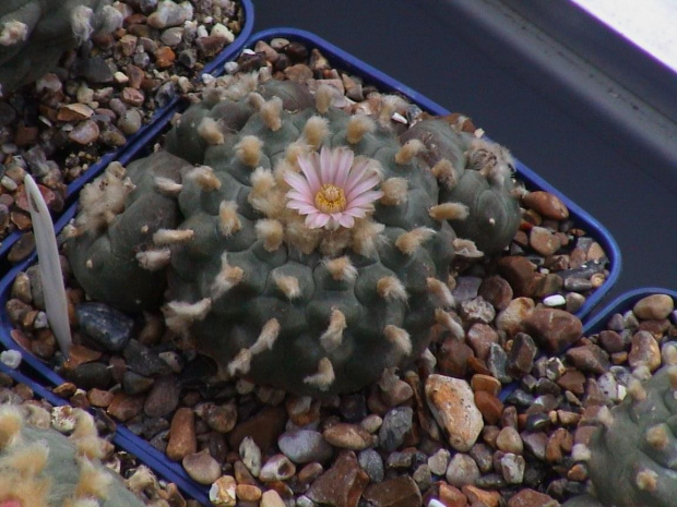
- distance camera the brown pebble at pixel (260,427)
Reply in plain English.
- The depth is 30.5 centimeters.
- Tell me the distance from the camera to the cactus crown at pixel (294,232). Reply in plain English.
- The cactus crown at pixel (294,232) sits about 27.5 centimeters away.
- Quick one: depth of pixel (621,158)? Reply in plain English.
- 38.6 centimeters or so.
